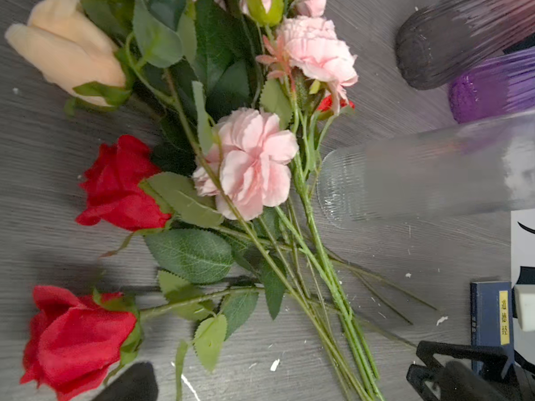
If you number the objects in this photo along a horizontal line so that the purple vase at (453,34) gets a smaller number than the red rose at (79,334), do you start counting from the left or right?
right
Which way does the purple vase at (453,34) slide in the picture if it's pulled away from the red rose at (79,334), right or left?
right
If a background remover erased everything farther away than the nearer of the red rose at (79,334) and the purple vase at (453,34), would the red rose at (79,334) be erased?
no
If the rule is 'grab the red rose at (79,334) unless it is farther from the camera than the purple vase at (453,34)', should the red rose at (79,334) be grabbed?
yes
